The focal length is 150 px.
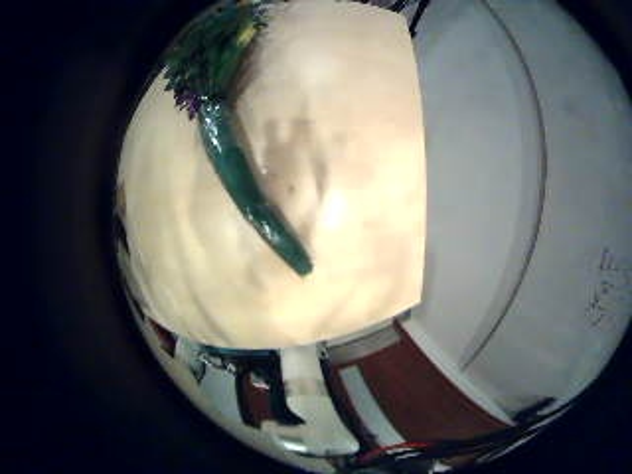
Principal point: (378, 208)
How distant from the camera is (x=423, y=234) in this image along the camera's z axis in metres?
0.300

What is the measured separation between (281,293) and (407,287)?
260 millimetres

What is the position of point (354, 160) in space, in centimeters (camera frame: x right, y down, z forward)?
(-3.7, -7.0, 21.0)

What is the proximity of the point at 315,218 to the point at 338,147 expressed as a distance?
0.106m

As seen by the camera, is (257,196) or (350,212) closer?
(257,196)

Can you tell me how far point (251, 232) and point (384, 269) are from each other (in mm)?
232

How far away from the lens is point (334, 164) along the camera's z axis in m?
0.199

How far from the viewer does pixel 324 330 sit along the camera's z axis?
24.0 centimetres

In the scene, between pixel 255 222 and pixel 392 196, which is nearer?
pixel 255 222

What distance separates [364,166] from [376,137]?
0.051m

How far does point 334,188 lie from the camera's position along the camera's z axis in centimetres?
20.6

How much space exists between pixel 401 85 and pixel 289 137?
20.9 centimetres

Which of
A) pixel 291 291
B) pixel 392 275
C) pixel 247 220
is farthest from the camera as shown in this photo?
pixel 392 275

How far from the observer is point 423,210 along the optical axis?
288 mm

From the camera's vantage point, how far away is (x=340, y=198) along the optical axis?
213 millimetres

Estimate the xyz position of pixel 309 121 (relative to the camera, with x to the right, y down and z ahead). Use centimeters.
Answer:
(-9.5, -11.7, 17.0)

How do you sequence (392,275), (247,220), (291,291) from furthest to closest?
(392,275) → (291,291) → (247,220)

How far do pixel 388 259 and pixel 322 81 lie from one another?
1.037 feet

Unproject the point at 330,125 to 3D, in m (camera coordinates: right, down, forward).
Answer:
(-0.068, -0.116, 0.185)

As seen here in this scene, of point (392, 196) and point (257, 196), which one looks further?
point (392, 196)

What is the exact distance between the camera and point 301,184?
0.184 meters

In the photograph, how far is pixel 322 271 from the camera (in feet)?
0.730

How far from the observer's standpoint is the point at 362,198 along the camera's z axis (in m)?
0.228
